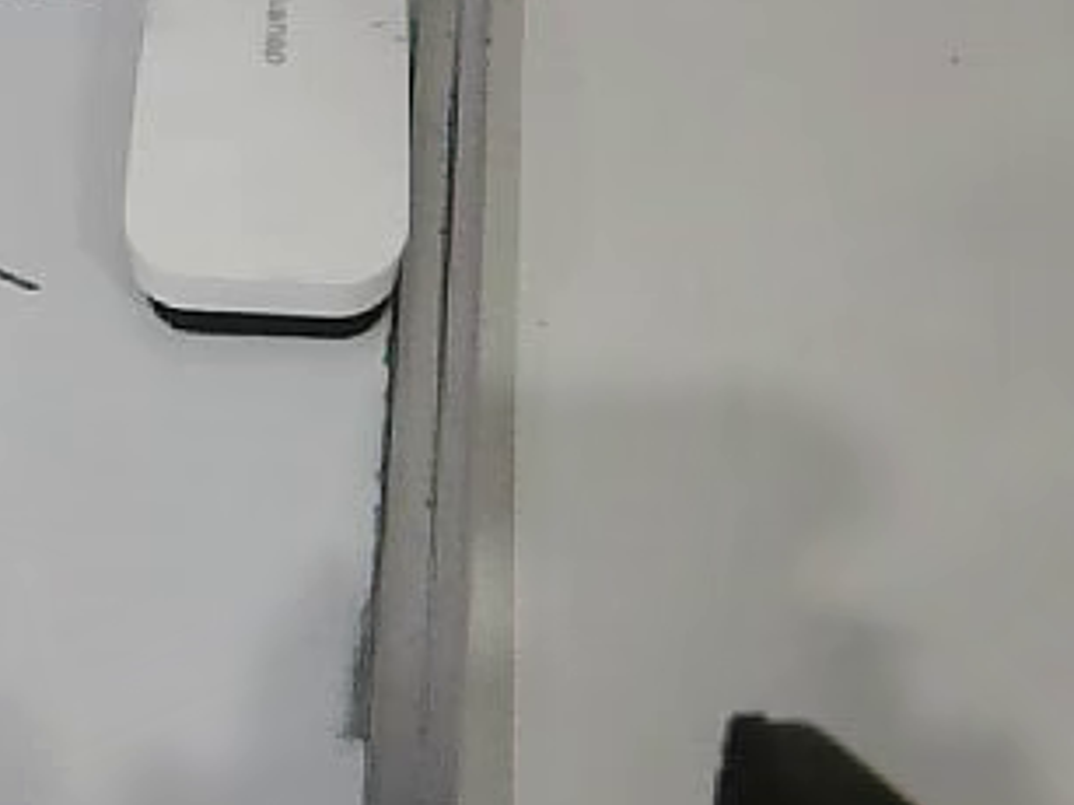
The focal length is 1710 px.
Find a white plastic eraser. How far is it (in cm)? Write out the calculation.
Pixel: (271, 201)
Edge pixels: (134, 108), (407, 108)
Span in pixels = 407 − 134 = 273 px
Real span ≈ 6.2 cm
Depth = focal length × real span ÷ span in pixels = 1710 × 6.2 ÷ 273 = 38.8 cm
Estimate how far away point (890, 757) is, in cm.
33.8
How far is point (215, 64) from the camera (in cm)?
39.8
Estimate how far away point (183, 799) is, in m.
0.321
